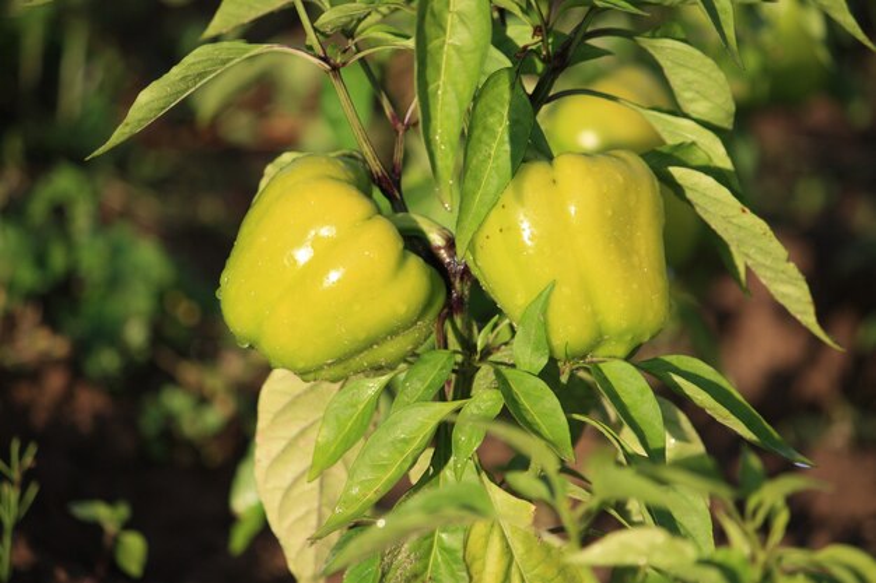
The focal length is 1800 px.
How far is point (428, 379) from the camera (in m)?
0.660
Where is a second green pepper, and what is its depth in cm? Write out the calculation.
Position in the image: (580, 252)
Opposite edges: (539, 162), (626, 354)
Size in pixels = √((626 − 539)² + (354 − 162)²) = 211 px
Actual size ≈ 7.8 cm
Depth = focal length × actual size / size in pixels = 1800 × 7.8 / 211 = 66.5 cm
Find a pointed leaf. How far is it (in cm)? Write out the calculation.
Position in the image: (184, 85)
Opposite edges: (91, 155), (287, 46)
Size in pixels = √((287 − 91)² + (155 − 46)²) = 224 px
Actual size ≈ 8.2 cm
Depth = focal length × actual size / size in pixels = 1800 × 8.2 / 224 = 65.9 cm
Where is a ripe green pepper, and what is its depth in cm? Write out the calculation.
Position in the image: (326, 276)
Opposite edges: (267, 183), (382, 365)
Size in pixels = √((382 − 267)² + (365 − 183)²) = 215 px
Actual size ≈ 8.0 cm
Depth = focal length × actual size / size in pixels = 1800 × 8.0 / 215 = 67.0 cm
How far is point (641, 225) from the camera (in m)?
0.680
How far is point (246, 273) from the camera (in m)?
0.679
